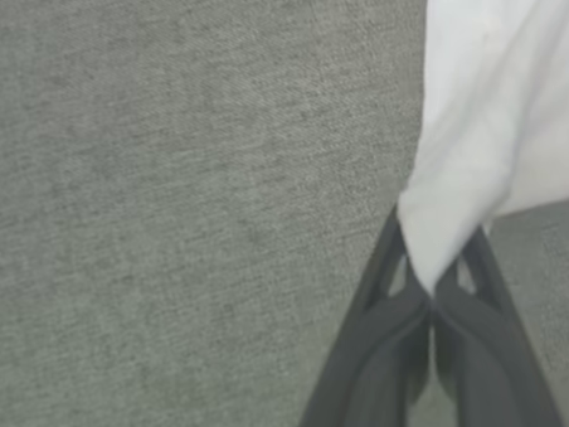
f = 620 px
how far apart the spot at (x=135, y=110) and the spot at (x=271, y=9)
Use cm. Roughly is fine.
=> 5 cm
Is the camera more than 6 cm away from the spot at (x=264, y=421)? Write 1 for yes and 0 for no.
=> 1
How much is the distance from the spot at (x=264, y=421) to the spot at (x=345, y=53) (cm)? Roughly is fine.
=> 10 cm
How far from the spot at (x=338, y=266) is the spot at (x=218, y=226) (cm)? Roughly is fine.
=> 3 cm
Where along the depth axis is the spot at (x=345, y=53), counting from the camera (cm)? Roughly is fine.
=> 17 cm
